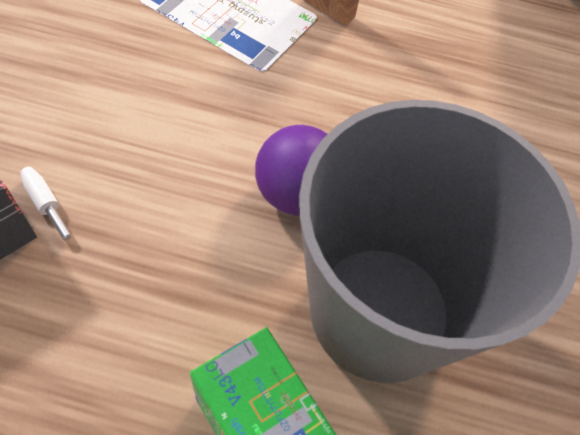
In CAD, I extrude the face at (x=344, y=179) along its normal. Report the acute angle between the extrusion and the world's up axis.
81°.
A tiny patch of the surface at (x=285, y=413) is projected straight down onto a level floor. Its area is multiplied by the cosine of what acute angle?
0°.
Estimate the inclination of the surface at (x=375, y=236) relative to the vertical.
9°.
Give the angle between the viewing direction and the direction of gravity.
30°.
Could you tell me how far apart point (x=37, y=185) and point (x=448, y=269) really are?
18.0 cm.
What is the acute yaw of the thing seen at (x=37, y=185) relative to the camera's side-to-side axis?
54°.
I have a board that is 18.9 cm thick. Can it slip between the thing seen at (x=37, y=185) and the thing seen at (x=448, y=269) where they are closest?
No.
